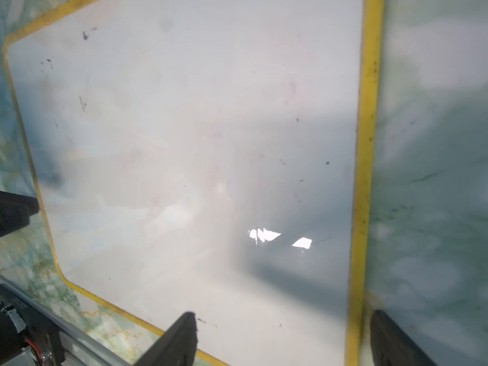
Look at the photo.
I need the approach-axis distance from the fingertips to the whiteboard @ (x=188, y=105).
approx. 6.3 centimetres
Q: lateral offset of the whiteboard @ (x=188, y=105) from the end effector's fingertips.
left: 4.7 centimetres
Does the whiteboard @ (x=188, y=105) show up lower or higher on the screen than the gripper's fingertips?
higher
